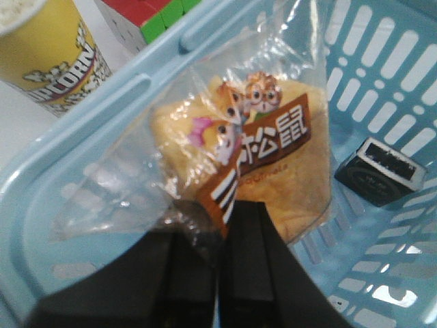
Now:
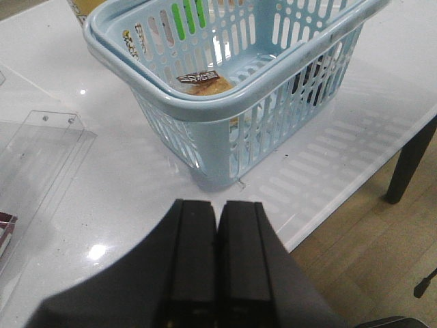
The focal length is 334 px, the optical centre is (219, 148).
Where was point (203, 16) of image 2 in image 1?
hidden
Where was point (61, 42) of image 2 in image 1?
out of view
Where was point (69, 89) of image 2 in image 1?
[9, 160]
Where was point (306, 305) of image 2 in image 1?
on the gripper
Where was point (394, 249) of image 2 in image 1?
hidden
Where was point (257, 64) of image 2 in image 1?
hidden
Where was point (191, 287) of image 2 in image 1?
on the gripper
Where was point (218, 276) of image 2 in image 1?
on the gripper
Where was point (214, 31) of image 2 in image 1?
hidden
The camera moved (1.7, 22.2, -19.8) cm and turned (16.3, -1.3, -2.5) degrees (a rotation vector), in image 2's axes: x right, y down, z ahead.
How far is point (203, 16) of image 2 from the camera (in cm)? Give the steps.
Match in image 1: hidden, so can't triangulate
Estimated depth ~ 47.4 cm
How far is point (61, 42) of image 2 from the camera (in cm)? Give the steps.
Match in image 1: out of view, so can't triangulate
Estimated depth ~ 68.3 cm
